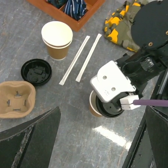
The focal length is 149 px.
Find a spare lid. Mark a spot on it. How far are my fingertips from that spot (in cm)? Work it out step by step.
Where the fingertips would meet: at (102, 110), depth ≈ 14.9 cm
Spare lid: at (36, 72), depth ≈ 47.2 cm
Ahead = object depth - fingertip depth = 47.2 - 14.9 = 32.3 cm
Right of the fingertips ≈ -21.3 cm
Down from the fingertips ≈ -8.0 cm
Distance = √(ahead² + right² + down²) = √(32.3² + (-21.3)² + (-8.0)²) = 39.5 cm
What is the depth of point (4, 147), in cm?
6.6
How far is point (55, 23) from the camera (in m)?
0.446
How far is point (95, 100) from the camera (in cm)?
40.3
